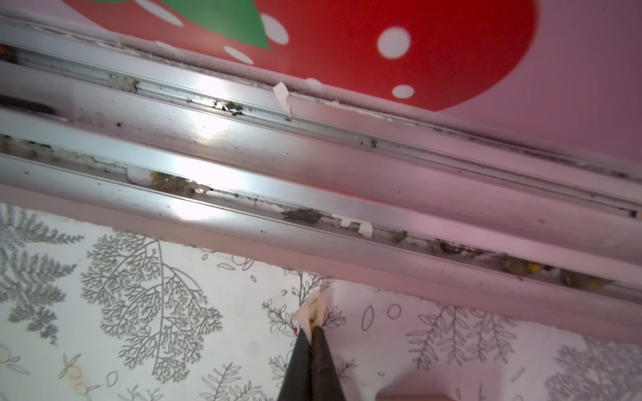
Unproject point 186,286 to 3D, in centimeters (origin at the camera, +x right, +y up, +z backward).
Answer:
(-5.4, -3.1, -9.6)

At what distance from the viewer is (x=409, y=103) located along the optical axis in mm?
106

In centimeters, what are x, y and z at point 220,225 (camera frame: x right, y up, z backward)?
(-4.4, -0.7, -10.7)

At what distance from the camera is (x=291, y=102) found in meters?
0.122

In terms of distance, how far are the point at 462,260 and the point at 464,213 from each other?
0.104 feet

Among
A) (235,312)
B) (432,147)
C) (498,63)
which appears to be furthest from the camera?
(432,147)

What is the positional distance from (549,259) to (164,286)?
0.177 metres

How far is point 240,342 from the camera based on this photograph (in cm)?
10.0

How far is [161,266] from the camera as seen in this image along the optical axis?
9.5 cm

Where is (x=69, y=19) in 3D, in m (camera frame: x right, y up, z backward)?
(-0.114, 0.085, -0.106)

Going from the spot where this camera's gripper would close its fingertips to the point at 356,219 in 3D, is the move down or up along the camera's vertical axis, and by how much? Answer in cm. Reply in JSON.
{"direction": "up", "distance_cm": 4.6}

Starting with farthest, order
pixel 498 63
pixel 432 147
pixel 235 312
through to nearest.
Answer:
1. pixel 432 147
2. pixel 235 312
3. pixel 498 63

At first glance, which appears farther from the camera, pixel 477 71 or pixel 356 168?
pixel 356 168

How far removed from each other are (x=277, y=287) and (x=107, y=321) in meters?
0.079

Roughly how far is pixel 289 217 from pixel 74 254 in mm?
91

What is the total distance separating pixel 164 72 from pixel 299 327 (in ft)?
0.456

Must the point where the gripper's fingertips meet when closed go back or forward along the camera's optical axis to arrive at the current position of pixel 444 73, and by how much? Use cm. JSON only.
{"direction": "back", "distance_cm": 1.7}

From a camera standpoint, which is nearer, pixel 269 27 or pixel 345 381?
pixel 269 27

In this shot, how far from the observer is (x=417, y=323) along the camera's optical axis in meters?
0.095

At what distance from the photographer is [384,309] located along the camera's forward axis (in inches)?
3.72

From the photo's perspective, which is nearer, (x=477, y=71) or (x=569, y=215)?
(x=477, y=71)

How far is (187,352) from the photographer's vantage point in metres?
0.102

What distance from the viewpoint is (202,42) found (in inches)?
3.93

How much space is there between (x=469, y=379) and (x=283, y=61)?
6.18 inches

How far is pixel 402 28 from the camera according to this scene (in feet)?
0.205

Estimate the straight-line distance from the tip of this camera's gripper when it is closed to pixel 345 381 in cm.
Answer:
2.8

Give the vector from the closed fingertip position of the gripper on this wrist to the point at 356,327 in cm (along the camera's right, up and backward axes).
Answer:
(2.0, 0.4, -0.2)
